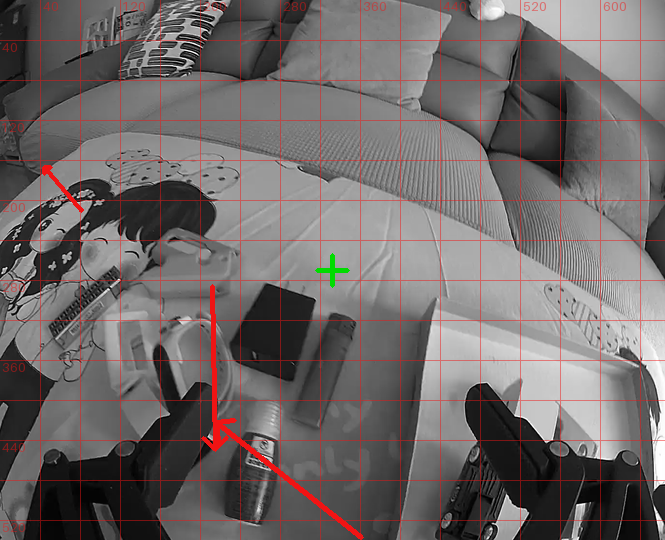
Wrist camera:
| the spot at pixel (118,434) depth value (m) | 0.127 |
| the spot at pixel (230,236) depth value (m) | 0.248 |
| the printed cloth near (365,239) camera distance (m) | 0.272 |
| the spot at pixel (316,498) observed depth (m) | 0.130 |
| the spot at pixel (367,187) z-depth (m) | 0.352 |
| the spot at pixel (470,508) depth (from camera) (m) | 0.108 |
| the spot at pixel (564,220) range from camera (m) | 0.438 |
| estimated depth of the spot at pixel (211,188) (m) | 0.291 |
